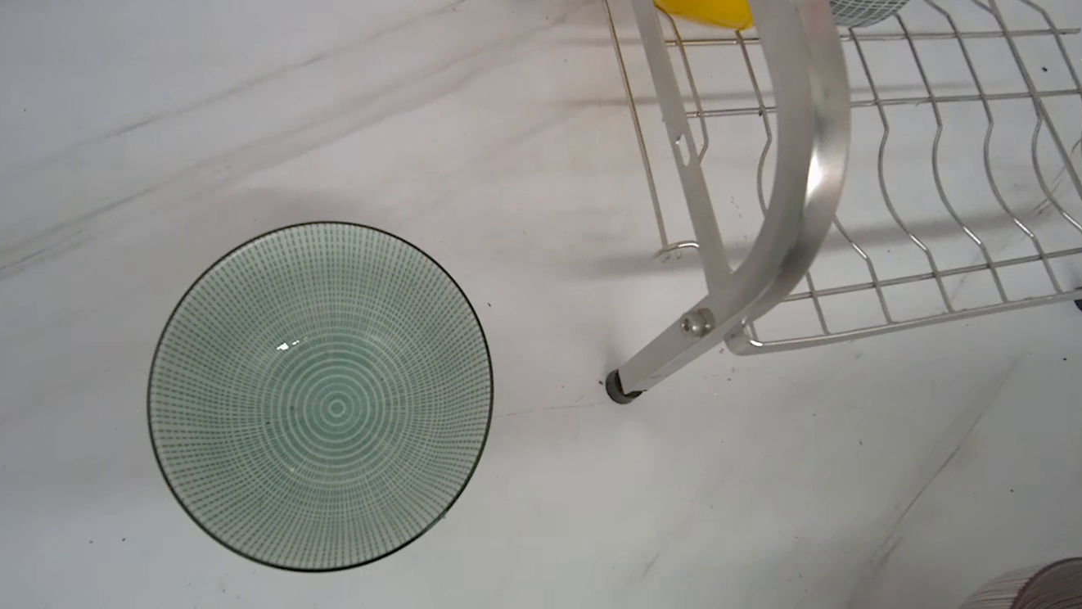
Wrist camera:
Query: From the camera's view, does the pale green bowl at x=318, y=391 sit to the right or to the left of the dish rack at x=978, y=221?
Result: left
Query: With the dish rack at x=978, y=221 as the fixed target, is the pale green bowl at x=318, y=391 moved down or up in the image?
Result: up
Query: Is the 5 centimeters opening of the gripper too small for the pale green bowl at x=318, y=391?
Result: Yes.
